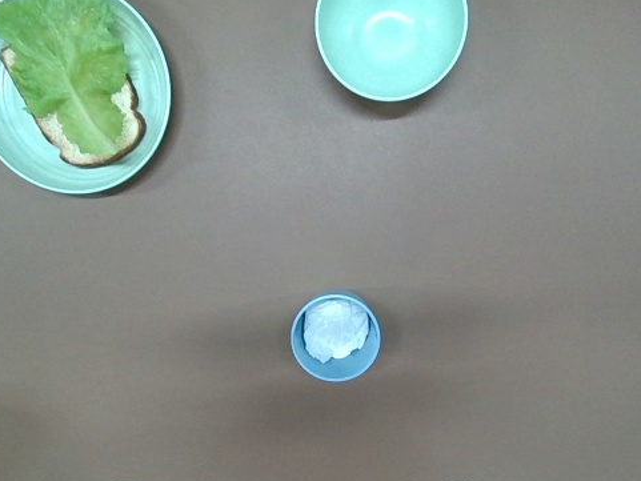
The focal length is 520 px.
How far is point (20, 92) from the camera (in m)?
0.503
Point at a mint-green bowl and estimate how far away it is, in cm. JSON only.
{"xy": [391, 31], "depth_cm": 49.8}
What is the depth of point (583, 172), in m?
0.524
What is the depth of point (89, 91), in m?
0.491
